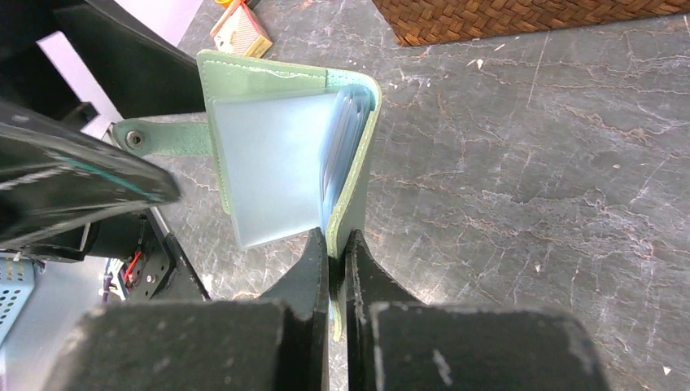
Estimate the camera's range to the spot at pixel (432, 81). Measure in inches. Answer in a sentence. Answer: In this image, the depth of the spot at pixel (432, 81) is roughly 12 inches.
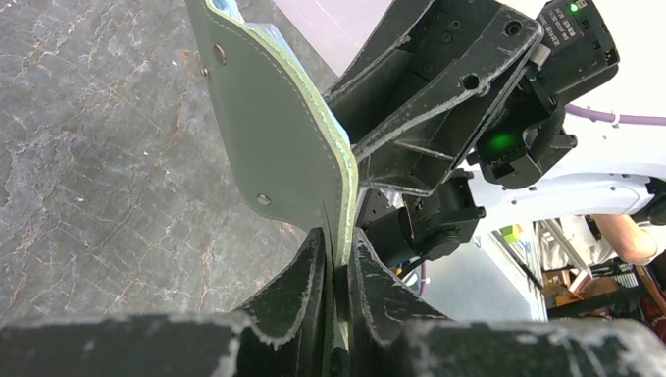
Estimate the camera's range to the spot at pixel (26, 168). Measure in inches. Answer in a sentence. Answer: In this image, the depth of the spot at pixel (26, 168) is roughly 12 inches.
